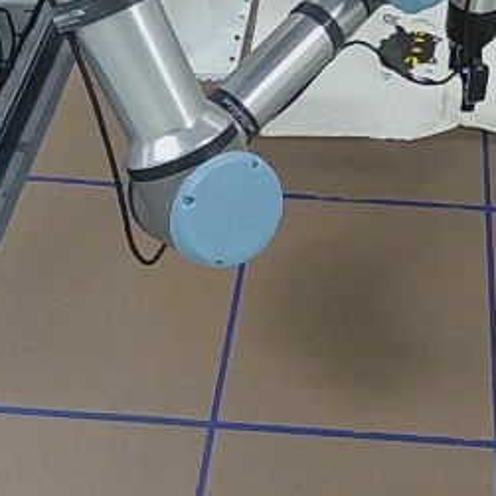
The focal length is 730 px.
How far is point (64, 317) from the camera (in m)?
1.118
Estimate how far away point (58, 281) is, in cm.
115.2
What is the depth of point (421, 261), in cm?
117.8
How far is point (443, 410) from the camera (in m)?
1.034
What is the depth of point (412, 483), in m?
0.979
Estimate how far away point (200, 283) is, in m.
1.153
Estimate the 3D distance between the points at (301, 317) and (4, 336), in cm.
44.5
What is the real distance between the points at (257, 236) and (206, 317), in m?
0.434
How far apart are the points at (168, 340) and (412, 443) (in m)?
0.389
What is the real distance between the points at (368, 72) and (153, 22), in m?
0.803
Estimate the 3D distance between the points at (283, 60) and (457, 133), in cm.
52.6
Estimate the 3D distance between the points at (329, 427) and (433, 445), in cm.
14.7
